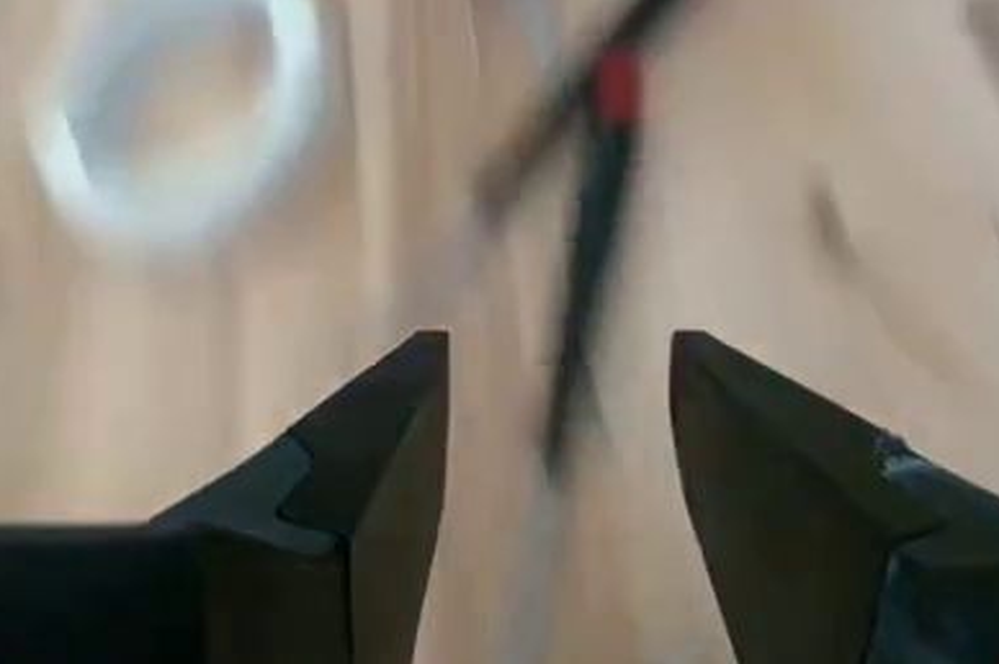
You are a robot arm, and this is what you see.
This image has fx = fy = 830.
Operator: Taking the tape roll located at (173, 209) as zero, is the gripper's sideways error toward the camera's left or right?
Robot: right
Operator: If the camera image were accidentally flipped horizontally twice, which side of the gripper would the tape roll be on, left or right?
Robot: left
